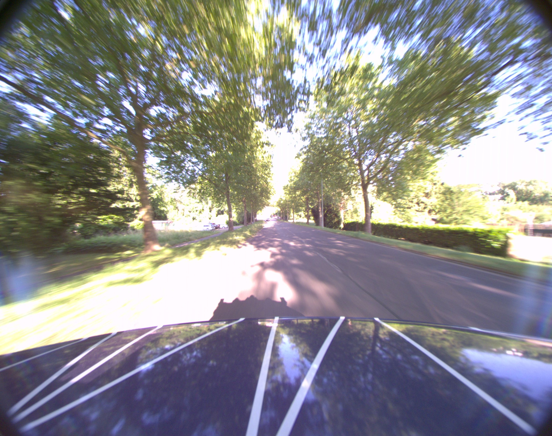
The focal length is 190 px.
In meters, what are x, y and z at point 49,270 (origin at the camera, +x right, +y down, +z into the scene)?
(-13.37, 2.97, 11.38)

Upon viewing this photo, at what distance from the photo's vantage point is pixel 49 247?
12.3 m

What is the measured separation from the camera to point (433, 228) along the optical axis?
1723cm

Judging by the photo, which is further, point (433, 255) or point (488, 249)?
point (488, 249)

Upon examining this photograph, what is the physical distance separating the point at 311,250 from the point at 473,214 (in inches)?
878

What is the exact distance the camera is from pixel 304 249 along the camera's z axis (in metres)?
10.1

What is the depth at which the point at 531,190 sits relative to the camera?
7028 centimetres

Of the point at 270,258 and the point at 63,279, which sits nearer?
the point at 270,258

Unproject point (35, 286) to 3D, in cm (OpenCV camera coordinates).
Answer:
(-1073, 292, 859)

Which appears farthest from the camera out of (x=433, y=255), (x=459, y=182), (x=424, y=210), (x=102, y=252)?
(x=424, y=210)

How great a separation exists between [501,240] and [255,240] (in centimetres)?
1599

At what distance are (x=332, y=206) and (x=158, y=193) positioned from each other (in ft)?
147

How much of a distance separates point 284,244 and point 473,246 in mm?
13332

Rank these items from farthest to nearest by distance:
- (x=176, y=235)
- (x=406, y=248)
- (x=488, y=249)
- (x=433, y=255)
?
(x=176, y=235)
(x=488, y=249)
(x=406, y=248)
(x=433, y=255)

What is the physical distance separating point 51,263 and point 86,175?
6.41m

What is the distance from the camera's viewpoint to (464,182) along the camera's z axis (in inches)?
851

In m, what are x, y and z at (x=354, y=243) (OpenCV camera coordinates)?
(4.81, 1.43, 12.05)

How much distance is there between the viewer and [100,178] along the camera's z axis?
1486cm

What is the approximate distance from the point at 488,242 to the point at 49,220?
26.6m

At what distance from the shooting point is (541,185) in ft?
226

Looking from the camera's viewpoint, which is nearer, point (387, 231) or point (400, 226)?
point (400, 226)

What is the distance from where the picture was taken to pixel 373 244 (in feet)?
35.9

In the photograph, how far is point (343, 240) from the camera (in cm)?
1360
